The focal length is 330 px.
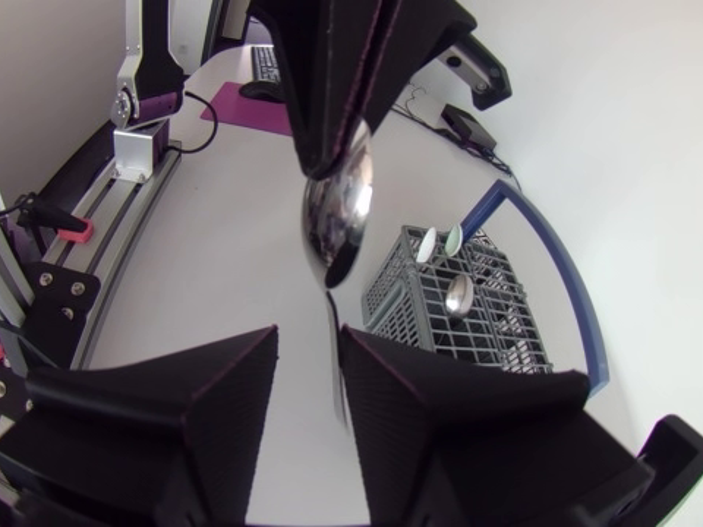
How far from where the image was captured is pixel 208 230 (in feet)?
1.28

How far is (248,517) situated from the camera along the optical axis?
206 millimetres

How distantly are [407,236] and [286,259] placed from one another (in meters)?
0.16

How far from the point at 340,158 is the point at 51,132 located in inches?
71.57

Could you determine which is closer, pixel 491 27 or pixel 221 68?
pixel 221 68

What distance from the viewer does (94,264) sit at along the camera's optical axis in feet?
0.85

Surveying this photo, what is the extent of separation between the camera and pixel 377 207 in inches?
21.91

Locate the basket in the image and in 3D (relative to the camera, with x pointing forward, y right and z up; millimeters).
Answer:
(462, 299), at (258, 89, -29)

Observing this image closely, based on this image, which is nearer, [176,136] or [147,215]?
[147,215]

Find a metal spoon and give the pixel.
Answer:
(337, 220)

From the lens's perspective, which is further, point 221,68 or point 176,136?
point 221,68

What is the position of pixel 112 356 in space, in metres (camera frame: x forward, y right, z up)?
(0.244, -0.220, -0.092)

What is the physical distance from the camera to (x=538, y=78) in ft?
2.78

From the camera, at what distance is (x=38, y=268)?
212 mm

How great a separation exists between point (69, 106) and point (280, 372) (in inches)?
69.84

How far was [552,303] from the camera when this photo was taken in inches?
22.73

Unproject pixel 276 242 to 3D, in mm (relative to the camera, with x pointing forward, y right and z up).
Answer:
(420, -97, 27)

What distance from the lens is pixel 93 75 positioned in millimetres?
1156

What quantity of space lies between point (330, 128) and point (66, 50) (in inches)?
70.87
